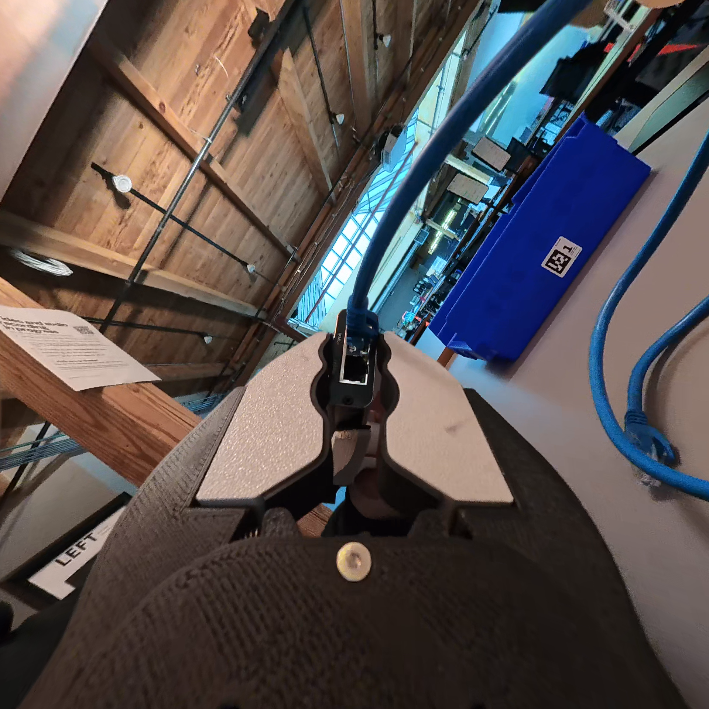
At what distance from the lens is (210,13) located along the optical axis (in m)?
2.325

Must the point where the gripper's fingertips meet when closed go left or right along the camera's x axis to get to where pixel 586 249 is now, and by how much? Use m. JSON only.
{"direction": "right", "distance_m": 0.275}

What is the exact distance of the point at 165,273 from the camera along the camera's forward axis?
3200 millimetres

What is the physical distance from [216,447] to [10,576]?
74.2 centimetres

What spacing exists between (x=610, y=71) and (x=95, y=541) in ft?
8.196

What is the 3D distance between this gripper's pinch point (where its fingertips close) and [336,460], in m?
0.067

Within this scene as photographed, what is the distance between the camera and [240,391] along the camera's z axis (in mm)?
92

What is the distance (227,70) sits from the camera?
105.50 inches

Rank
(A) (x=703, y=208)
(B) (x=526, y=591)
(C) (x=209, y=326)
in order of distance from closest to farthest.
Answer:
(B) (x=526, y=591) < (A) (x=703, y=208) < (C) (x=209, y=326)

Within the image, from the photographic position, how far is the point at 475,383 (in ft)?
1.527

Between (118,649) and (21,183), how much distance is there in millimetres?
3081

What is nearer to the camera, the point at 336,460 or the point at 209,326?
the point at 336,460

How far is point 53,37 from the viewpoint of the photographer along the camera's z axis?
1.072m

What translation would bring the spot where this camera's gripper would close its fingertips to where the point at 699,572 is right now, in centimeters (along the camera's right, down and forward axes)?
(12.7, 8.8, -3.5)

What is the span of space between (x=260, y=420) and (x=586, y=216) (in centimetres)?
43.8

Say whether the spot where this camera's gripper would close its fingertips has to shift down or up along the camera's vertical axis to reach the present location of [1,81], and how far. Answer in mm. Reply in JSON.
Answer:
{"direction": "up", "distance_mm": 999}

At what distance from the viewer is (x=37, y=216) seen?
2.103 meters

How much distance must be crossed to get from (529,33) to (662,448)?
17.7cm

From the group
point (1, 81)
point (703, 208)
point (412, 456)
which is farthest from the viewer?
point (1, 81)

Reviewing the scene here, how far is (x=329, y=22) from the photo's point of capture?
3397 mm

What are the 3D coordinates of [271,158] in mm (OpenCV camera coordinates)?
(-1057, -2502, 3791)

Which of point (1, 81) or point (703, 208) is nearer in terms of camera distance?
point (703, 208)

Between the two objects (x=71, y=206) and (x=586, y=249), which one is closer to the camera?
(x=586, y=249)

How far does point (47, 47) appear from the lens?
1.075m

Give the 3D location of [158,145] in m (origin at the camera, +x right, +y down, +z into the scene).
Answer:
(-1.670, -1.780, 2.532)

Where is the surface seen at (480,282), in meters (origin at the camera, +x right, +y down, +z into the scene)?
(0.153, -0.088, 0.361)

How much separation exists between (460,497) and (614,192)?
17.77 inches
